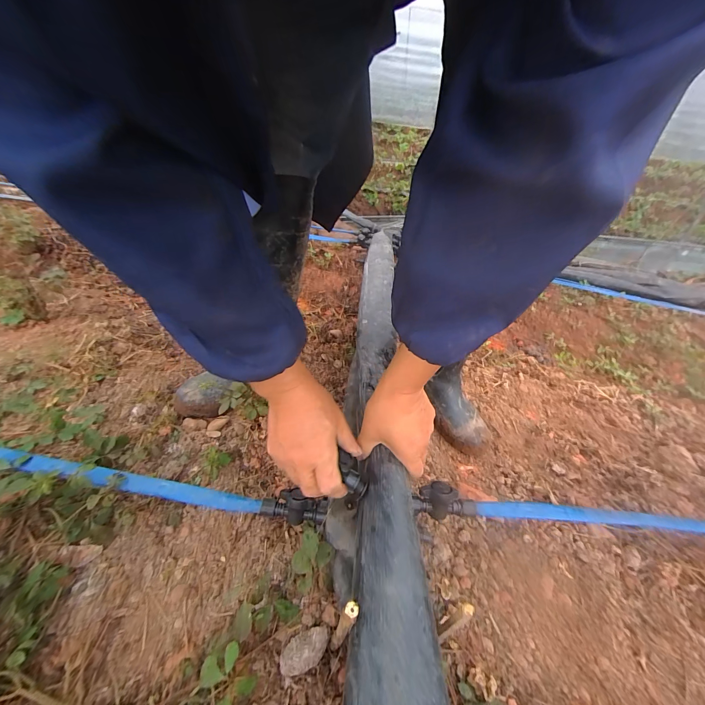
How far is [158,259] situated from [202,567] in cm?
38.6

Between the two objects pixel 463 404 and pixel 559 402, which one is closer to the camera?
pixel 463 404

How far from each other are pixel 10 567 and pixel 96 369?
1.237 feet

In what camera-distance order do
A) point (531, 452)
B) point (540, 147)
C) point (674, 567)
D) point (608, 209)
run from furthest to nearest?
point (531, 452), point (674, 567), point (608, 209), point (540, 147)

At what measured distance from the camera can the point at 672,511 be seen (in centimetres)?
47.3

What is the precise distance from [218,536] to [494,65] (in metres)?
0.549

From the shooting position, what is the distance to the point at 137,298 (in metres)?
1.044

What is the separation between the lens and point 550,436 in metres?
0.659

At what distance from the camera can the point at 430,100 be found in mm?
1304

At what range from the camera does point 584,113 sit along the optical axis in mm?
142

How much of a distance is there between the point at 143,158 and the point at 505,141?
8.60 inches

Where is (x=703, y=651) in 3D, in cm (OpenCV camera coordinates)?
(41.5, 35.3, 36.3)

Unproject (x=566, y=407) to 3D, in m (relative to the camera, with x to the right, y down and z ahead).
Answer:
(0.528, 0.136, 0.757)

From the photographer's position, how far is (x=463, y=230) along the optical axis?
0.227 meters

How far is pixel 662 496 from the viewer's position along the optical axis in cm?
49.8

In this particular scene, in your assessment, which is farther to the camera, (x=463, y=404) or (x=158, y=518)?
(x=463, y=404)

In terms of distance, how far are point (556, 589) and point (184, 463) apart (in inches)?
21.78

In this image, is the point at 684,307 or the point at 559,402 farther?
the point at 684,307

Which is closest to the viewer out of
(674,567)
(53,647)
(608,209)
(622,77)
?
(622,77)

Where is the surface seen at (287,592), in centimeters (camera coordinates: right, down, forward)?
(-7.8, 29.1, 37.1)

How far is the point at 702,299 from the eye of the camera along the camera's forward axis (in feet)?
4.727

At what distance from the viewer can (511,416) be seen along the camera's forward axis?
0.708 m

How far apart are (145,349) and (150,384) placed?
138mm
